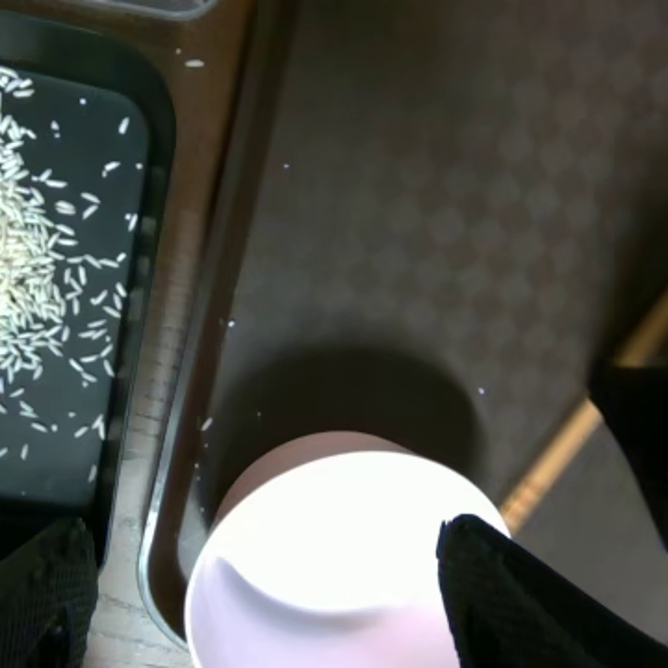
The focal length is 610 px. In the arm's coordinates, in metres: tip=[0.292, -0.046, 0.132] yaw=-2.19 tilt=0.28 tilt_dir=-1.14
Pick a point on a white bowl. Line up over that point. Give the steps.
White bowl: at (314, 587)
Where the gripper would land: (209, 346)
Offset right in the image: about 0.044 m
Offset up in the image: about -0.108 m
Image right, in the arm's axes = (cos(yaw), sin(yaw)) = (cos(-2.19), sin(-2.19)) = (-0.580, -0.814)
Image up, in the arm's axes = (-sin(yaw), cos(yaw)) = (0.814, -0.580)
Move = offset right * image right + offset up * image up = 0.044 * (-0.580, -0.814) + (-0.108) * (0.814, -0.580) = (-0.113, 0.027) m
Target = tip + move = (0.292, -0.046) + (-0.113, 0.027) = (0.179, -0.019) m
Length of the move = sqrt((-0.113)^2 + 0.027^2) = 0.116 m
Lined up already (within 0.02 m)? 0.116 >= 0.02, so no
